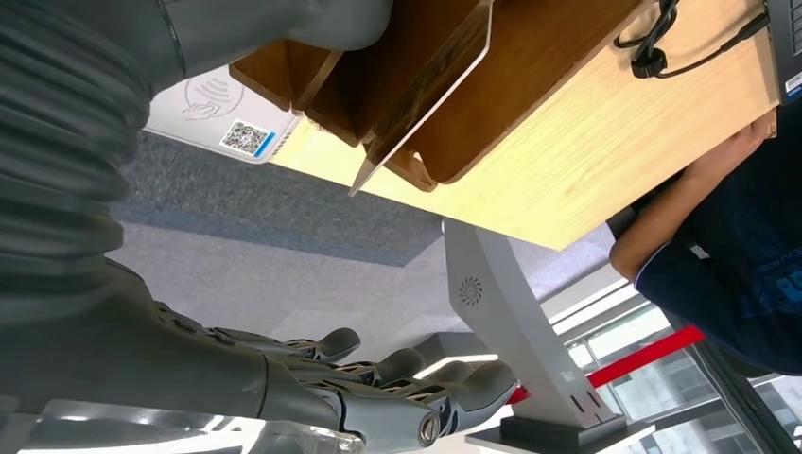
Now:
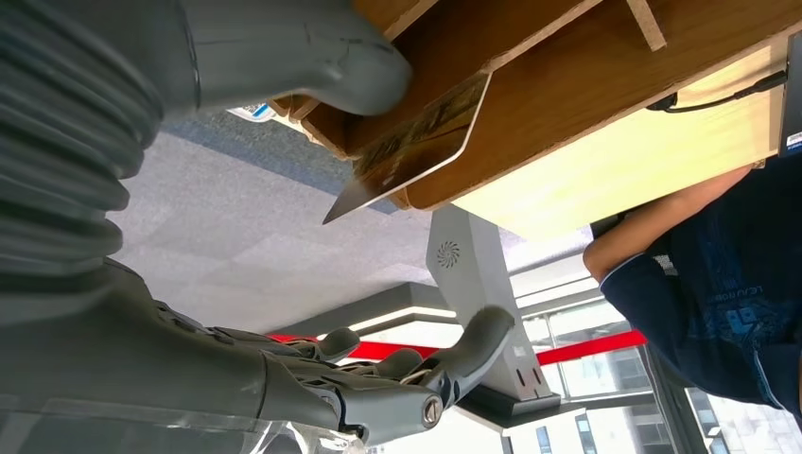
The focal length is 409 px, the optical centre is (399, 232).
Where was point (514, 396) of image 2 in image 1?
[576, 425]
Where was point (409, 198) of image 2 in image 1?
[429, 172]
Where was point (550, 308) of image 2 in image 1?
[587, 331]
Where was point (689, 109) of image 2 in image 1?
[681, 71]
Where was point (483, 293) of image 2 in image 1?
[516, 323]
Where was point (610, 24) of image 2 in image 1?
out of view
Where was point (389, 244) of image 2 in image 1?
[408, 297]
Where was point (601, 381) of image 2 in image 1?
[659, 398]
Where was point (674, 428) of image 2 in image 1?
[758, 436]
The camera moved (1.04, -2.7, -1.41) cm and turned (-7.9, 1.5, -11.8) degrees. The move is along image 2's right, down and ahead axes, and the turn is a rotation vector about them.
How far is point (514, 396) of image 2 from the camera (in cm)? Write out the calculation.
In image 1: (576, 425)
Lens distortion: small
Corrected for the turn = (576, 425) rotated by (7.9, -1.5, 11.8) degrees = (519, 387)
Disparity in y = 387 - 396 = -9 px, too small to triangulate
Estimated depth ~ 115.0 cm
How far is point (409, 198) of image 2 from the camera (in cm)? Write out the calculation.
In image 1: (429, 172)
Lens distortion: small
Corrected for the turn = (429, 172) rotated by (7.9, -1.5, 11.8) degrees = (437, 120)
Disparity in y = 120 - 198 = -78 px
Pixels from centre = 120 - 232 = -112 px
Depth = (focal length * move down - pixels from centre * move ahead) / disparity = (409 * (-2.7) - (-112) * (-1.41)) / (-78) = (-1104.3 - 157.92) / (-78) = -1262.22 / (-78) = 16.2 cm
